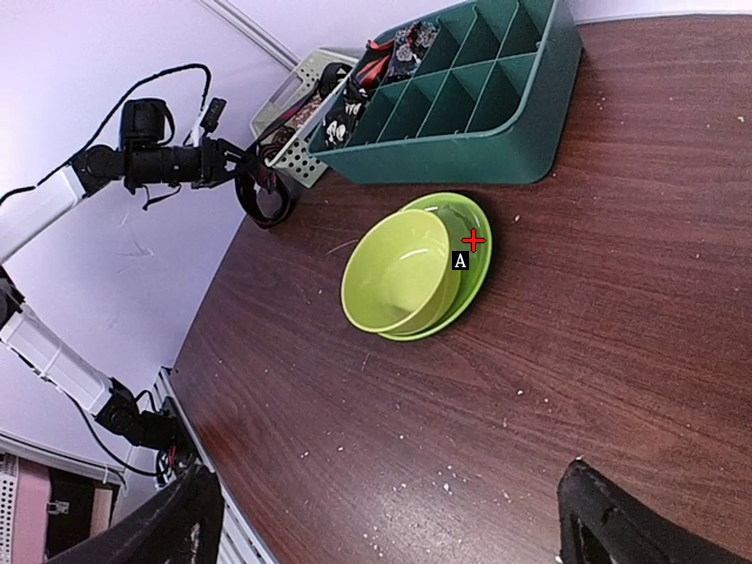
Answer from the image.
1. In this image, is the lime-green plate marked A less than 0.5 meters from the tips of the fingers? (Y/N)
Y
